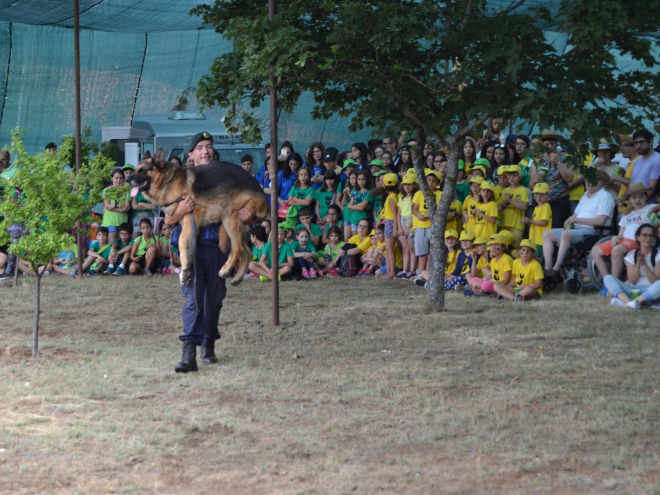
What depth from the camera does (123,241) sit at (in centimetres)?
1600

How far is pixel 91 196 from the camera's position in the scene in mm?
9905

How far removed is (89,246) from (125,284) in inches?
101

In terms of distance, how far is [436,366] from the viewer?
812cm

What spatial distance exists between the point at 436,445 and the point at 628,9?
17.4 ft

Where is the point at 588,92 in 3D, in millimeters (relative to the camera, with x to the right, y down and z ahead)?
(2560, -1531, 9345)

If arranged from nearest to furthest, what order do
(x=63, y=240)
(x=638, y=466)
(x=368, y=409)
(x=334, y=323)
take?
(x=638, y=466), (x=368, y=409), (x=63, y=240), (x=334, y=323)

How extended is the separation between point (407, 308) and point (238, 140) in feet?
24.8

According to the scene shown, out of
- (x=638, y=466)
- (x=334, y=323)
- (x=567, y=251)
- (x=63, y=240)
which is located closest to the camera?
(x=638, y=466)

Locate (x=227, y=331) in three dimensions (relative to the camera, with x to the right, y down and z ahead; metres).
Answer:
(-1.09, 0.90, 10.06)

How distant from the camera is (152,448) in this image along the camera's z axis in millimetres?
5725

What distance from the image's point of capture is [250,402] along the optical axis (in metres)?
6.88

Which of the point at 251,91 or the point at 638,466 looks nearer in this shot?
the point at 638,466

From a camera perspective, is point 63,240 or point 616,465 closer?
point 616,465

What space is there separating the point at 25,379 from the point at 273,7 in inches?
179

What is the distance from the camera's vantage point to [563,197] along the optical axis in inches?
505

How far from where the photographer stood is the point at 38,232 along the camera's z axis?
29.1 ft

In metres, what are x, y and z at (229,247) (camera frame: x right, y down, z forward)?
(-0.82, 0.00, 7.68)

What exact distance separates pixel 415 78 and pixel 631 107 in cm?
227

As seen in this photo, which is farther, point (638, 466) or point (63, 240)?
point (63, 240)

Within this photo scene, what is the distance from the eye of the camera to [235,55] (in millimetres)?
10182

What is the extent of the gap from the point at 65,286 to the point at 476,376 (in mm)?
8490

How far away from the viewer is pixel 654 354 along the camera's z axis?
329 inches
